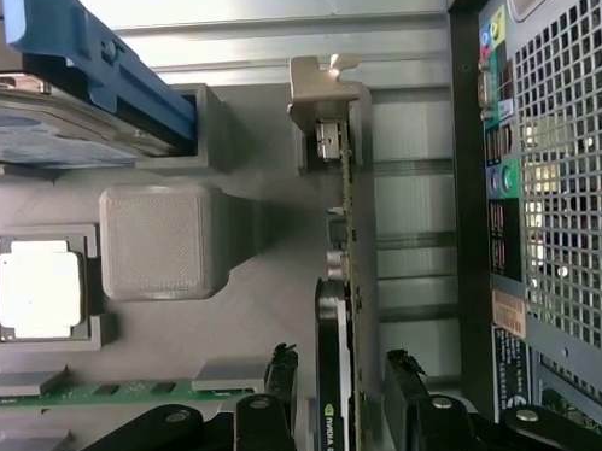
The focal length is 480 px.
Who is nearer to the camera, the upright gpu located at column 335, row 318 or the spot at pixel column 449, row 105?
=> upright gpu located at column 335, row 318
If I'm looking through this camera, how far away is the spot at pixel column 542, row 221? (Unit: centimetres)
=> 18.0
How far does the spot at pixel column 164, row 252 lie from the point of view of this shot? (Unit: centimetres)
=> 11.4
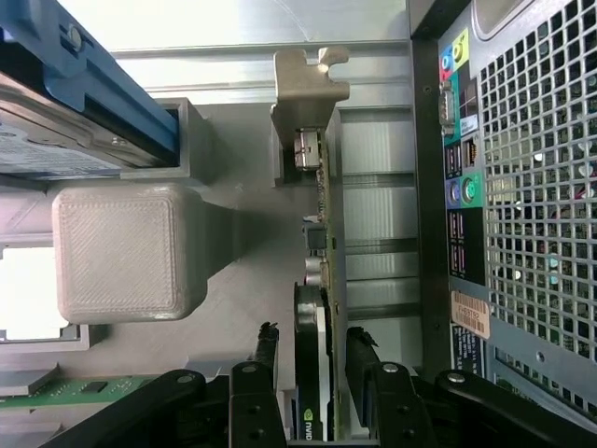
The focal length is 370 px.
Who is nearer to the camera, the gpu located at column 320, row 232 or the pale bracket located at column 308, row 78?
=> pale bracket
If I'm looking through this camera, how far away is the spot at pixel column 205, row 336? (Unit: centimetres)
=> 21.5
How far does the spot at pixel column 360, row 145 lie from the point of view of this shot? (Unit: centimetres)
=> 22.1
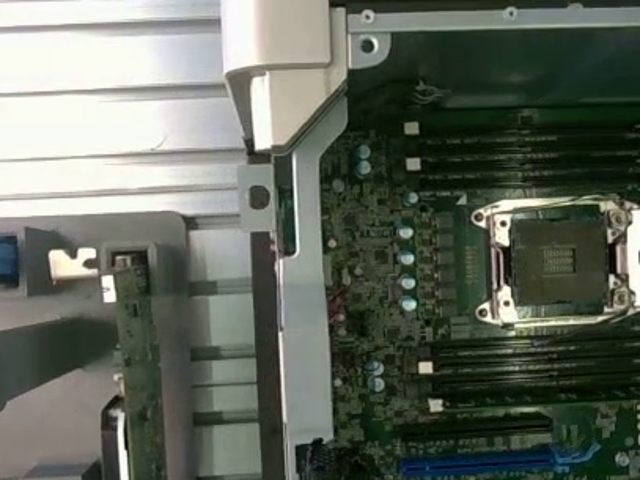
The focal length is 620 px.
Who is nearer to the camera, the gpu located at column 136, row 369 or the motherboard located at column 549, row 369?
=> gpu
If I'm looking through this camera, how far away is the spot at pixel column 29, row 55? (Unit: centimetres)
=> 37.7
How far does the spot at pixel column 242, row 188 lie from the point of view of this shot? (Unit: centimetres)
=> 22.6
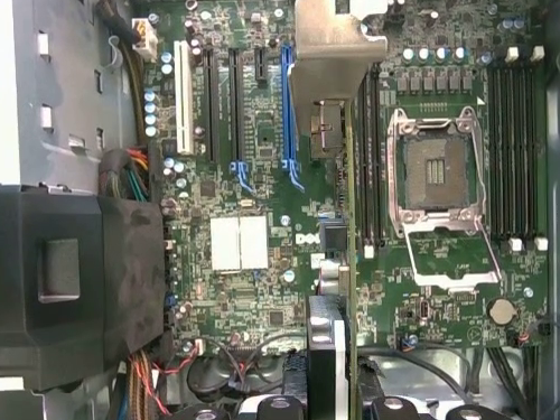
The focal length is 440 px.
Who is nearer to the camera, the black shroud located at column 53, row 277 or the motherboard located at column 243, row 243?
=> black shroud
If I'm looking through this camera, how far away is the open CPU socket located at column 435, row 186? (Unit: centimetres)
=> 34.6
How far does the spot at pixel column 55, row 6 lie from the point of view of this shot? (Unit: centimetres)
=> 25.9
